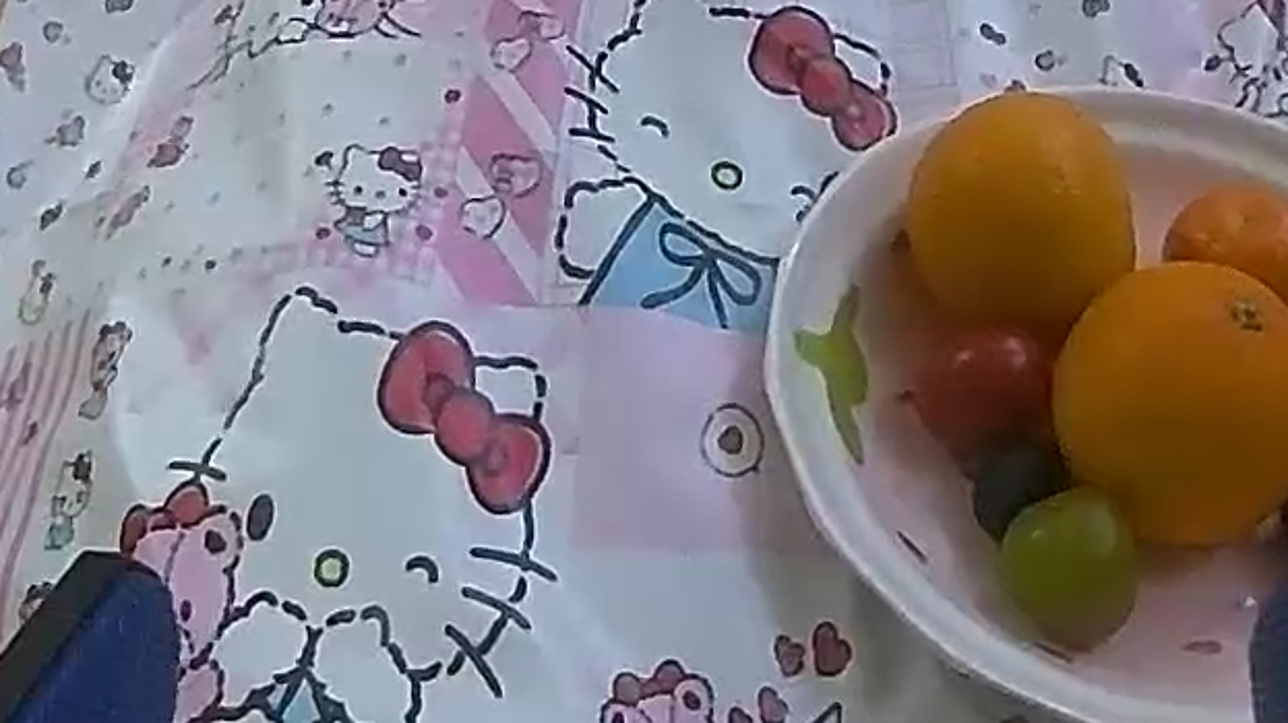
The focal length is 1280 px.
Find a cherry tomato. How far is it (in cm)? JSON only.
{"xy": [985, 376], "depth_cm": 28.0}
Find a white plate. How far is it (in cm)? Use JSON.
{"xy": [881, 488], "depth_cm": 27.6}
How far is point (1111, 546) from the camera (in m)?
0.247
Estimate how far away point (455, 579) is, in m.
0.245
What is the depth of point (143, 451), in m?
0.261
